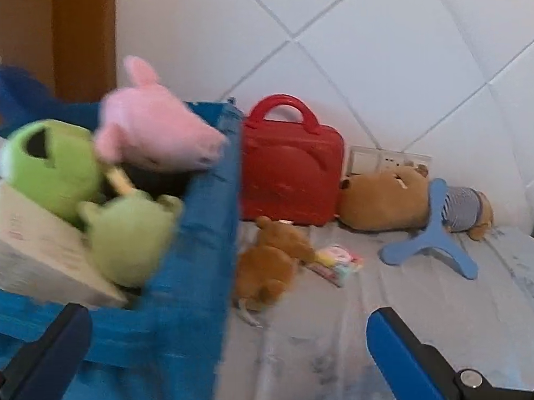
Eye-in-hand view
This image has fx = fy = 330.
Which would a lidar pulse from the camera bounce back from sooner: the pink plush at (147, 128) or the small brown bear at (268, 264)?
the pink plush
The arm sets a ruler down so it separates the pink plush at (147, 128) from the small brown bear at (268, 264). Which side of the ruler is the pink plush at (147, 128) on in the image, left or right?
left
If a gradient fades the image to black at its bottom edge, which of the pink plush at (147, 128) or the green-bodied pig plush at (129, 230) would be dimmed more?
the green-bodied pig plush
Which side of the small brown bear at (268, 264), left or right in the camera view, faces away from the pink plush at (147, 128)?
right
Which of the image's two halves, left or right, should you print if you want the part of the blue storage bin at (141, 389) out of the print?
right
